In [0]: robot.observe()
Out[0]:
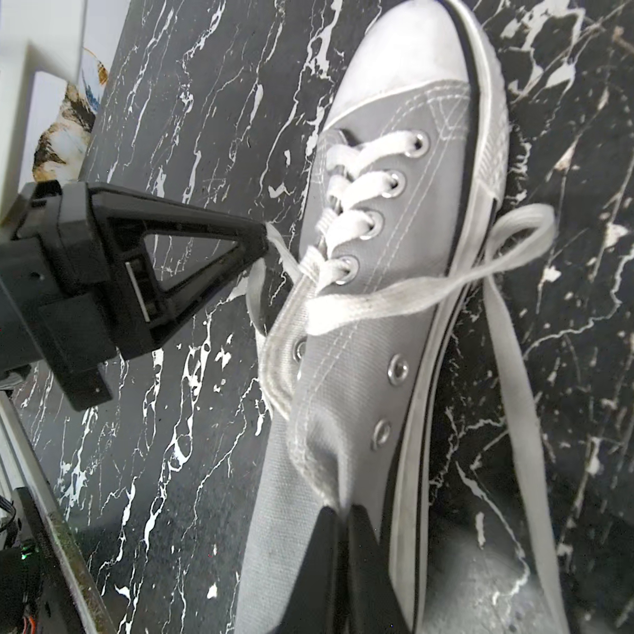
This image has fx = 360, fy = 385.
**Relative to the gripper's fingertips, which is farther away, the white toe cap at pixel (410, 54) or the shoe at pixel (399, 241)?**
The white toe cap.

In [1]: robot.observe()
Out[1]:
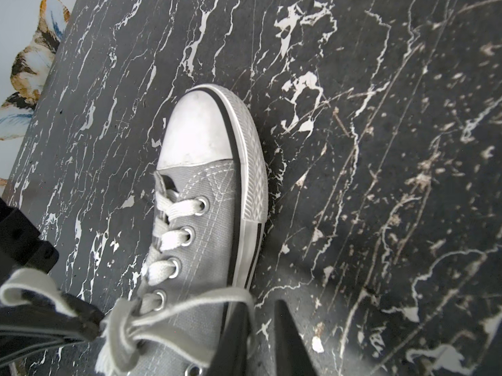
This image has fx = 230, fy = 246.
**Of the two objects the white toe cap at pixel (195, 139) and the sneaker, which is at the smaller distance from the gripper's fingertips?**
The sneaker.

